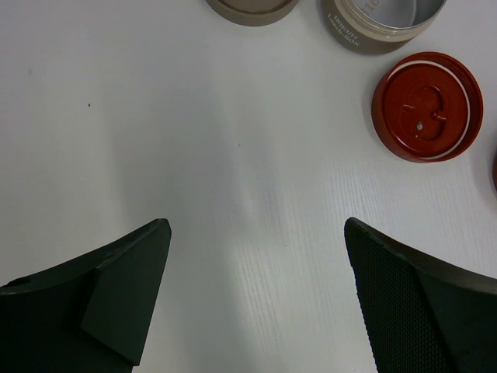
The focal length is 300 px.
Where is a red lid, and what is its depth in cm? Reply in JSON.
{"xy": [427, 112], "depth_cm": 32.6}
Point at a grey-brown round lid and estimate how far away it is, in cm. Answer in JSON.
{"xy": [242, 12], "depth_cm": 30.6}
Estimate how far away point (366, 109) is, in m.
0.324
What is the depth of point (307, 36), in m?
0.321
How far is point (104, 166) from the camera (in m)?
0.297
